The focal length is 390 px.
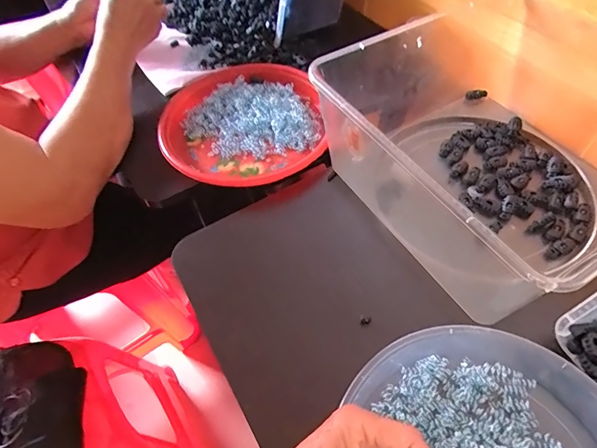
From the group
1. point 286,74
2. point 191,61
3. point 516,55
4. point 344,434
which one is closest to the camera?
point 344,434

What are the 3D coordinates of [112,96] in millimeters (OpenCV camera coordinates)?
(-258, -177, 542)

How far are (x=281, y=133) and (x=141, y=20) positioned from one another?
32.9 cm

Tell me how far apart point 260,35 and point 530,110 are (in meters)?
0.429

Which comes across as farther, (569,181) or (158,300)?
(158,300)

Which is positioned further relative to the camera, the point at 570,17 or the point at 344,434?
the point at 570,17

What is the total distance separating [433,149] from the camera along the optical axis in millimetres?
523

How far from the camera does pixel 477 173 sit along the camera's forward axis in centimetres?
48.0

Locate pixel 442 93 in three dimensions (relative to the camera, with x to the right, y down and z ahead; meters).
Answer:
(0.232, -0.211, 0.629)

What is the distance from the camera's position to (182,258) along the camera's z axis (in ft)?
1.551

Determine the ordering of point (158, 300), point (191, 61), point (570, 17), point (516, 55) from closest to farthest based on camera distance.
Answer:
point (570, 17) → point (516, 55) → point (191, 61) → point (158, 300)

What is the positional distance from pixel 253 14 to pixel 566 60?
469 millimetres

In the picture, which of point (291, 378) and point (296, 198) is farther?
point (291, 378)

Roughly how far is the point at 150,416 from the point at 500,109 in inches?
46.43

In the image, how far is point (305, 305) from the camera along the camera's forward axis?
0.586 m

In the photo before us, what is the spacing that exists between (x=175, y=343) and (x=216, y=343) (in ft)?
2.057

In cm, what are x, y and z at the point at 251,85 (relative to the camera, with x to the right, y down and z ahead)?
(-7.3, -21.3, 60.0)

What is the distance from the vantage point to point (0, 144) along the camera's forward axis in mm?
423

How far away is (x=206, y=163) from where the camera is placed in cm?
53.3

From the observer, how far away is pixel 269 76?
607 millimetres

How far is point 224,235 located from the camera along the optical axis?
0.481m

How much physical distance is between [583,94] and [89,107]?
0.606 meters

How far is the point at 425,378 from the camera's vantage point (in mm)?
344
